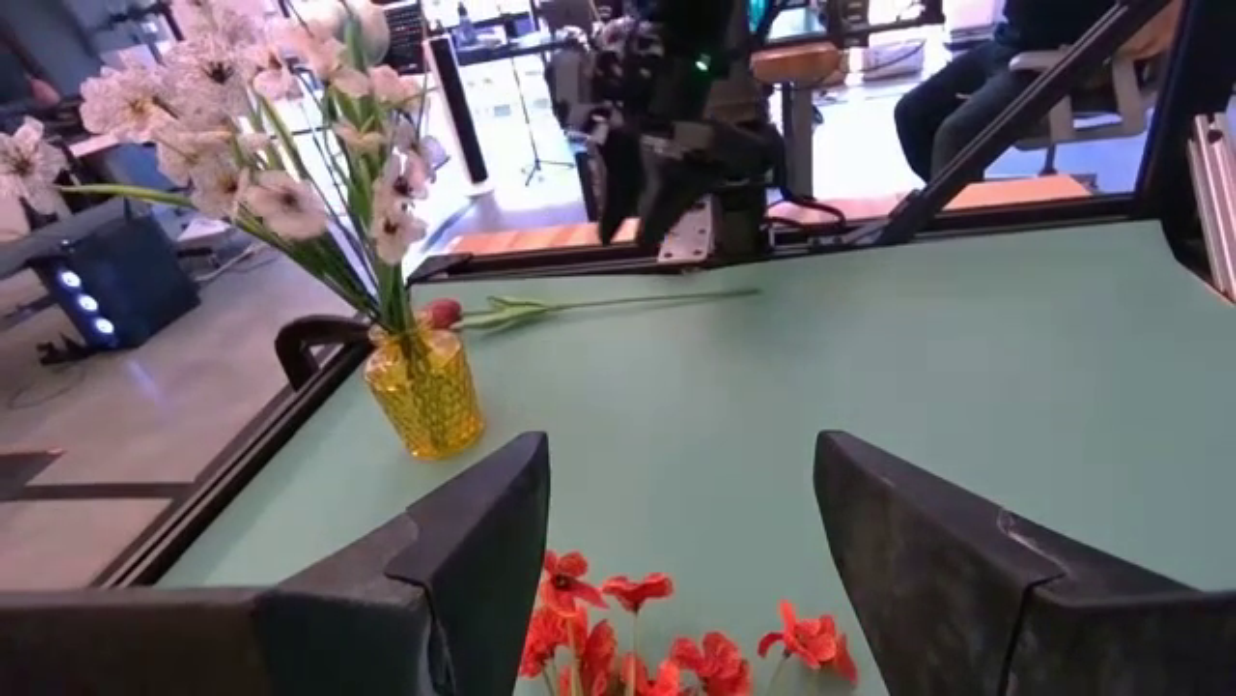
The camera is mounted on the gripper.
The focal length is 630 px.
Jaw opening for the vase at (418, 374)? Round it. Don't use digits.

seven centimetres

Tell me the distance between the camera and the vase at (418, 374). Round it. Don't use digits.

forty-three centimetres

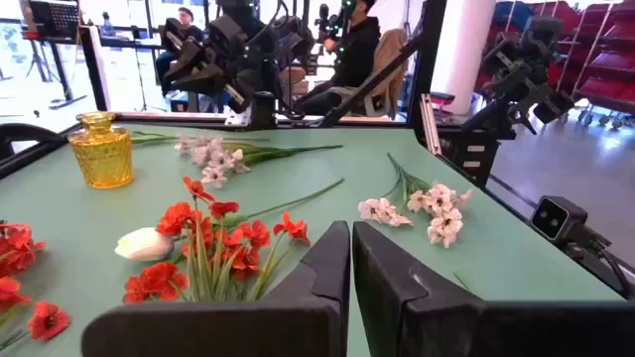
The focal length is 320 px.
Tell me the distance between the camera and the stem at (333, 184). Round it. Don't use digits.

fifty-one centimetres

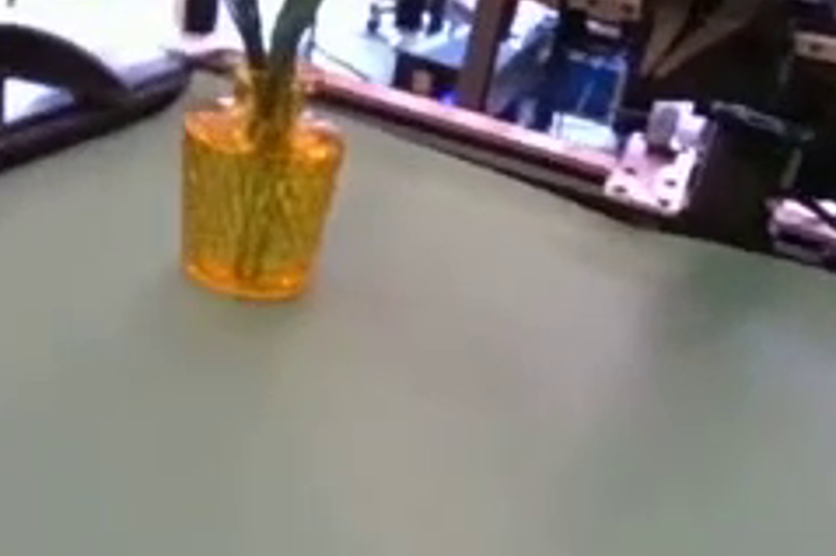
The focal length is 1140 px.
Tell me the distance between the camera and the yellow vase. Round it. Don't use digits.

forty-nine centimetres

